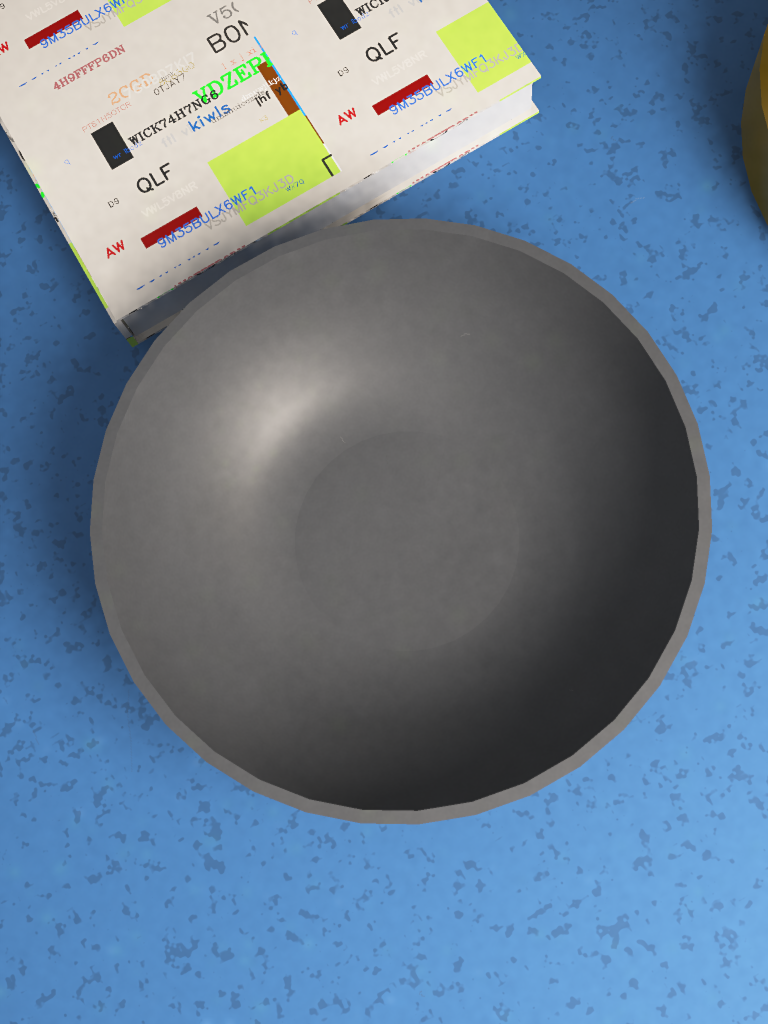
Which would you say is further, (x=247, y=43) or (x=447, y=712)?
(x=247, y=43)

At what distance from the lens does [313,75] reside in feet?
1.190

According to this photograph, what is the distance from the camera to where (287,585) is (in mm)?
344

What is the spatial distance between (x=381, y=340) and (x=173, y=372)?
0.189ft

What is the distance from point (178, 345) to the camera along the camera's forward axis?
32.5 centimetres

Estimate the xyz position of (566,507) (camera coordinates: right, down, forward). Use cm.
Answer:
(4.8, -0.1, 33.9)

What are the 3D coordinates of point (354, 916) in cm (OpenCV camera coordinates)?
(-0.8, 10.3, 32.6)

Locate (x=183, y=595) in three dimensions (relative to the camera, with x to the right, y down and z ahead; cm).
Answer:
(-5.1, 2.1, 32.9)

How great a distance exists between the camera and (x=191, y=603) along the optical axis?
0.330 meters

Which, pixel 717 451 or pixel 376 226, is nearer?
pixel 376 226

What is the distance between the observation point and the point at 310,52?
36.4 cm

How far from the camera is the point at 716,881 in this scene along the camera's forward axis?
0.321 m

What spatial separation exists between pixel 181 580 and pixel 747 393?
0.526 feet

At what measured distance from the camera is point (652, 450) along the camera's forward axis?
1.046 ft

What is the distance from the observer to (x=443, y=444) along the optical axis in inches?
13.76

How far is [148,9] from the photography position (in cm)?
37.2

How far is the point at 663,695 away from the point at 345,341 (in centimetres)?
12.6

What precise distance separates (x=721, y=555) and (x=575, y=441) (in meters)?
0.049

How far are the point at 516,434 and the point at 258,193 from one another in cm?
9.8
